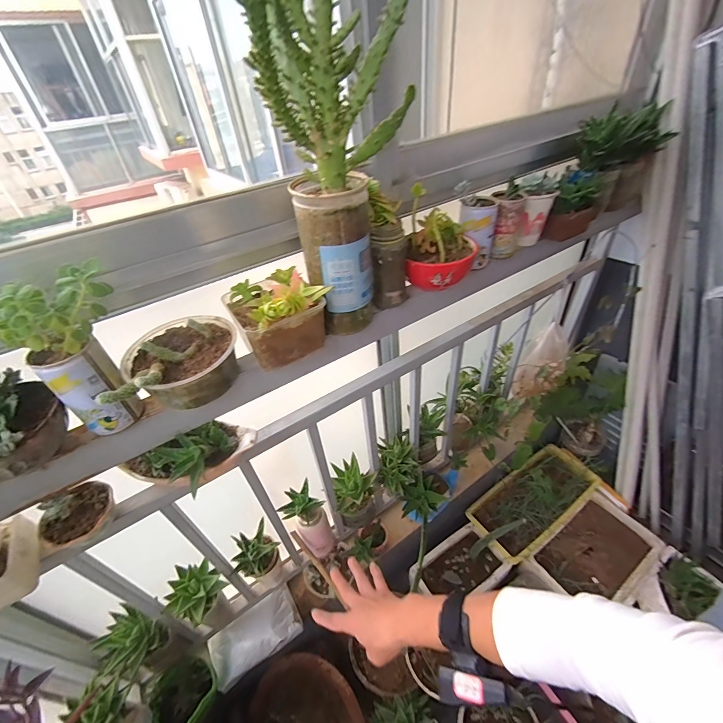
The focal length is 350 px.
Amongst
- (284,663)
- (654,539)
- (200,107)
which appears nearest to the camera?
(284,663)

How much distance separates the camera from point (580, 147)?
717 mm

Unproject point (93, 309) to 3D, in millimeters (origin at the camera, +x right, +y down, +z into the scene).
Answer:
(-278, -54, 359)

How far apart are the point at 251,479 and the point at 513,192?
2.339 ft

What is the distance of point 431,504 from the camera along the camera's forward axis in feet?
3.057

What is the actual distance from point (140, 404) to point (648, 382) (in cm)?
133.0

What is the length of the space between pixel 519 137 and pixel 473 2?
58.1cm

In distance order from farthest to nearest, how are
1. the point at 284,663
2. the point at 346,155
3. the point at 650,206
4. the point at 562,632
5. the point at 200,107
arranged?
the point at 200,107, the point at 284,663, the point at 650,206, the point at 346,155, the point at 562,632

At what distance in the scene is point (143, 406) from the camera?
0.462m

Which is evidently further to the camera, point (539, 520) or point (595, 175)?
point (539, 520)

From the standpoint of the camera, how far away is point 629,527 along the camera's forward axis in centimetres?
114.4

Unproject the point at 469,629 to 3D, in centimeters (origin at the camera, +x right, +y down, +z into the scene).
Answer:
(11.3, 28.2, 36.5)

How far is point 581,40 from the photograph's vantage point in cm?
86.9

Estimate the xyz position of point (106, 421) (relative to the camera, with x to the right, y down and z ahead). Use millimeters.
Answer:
(-306, 72, 417)

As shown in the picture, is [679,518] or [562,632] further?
[679,518]

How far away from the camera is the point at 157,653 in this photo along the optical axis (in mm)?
741

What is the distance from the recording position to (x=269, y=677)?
0.923 metres

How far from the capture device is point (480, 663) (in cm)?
36.2

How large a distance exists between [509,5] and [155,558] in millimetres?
1782

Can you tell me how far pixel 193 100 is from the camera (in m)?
2.089

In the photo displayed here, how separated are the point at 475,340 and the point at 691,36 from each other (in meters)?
0.745

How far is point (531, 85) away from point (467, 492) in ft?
4.145

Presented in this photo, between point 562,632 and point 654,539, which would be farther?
point 654,539
